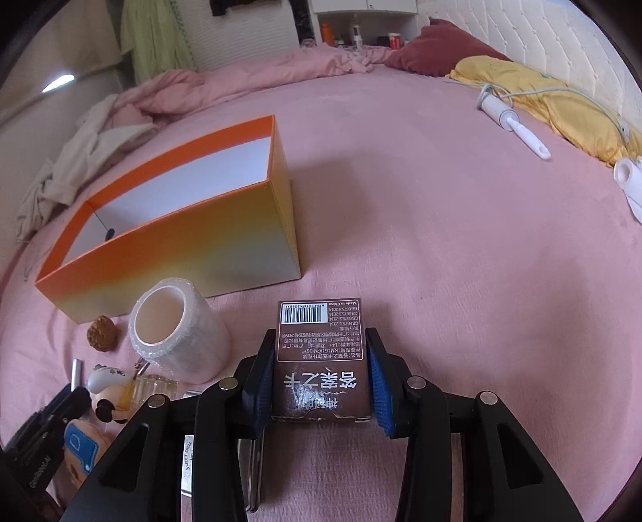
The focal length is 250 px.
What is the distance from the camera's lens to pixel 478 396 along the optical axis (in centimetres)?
6.2

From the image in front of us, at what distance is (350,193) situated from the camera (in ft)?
0.595

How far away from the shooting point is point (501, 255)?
4.84 inches

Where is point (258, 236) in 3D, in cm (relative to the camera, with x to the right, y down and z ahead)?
(-2.9, -1.7, 11.3)

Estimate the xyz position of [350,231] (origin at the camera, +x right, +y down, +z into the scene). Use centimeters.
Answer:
(1.9, -2.7, 15.6)

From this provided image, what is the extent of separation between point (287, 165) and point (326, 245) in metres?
0.128

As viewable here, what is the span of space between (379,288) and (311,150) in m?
0.188

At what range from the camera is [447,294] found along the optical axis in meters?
0.116

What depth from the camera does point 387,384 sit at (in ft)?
0.235

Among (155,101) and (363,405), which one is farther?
(155,101)

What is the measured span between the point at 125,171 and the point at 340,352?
0.673 m

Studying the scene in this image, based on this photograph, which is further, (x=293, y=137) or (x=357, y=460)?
(x=293, y=137)

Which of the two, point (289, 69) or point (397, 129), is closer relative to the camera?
point (397, 129)

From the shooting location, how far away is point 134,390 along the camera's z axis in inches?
3.66

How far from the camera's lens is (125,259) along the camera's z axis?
0.346ft

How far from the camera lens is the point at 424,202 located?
0.535 feet

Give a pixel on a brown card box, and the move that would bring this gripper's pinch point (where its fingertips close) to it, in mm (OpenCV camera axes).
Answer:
(321,361), offset (-1, -3, -40)

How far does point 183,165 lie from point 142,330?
0.536ft
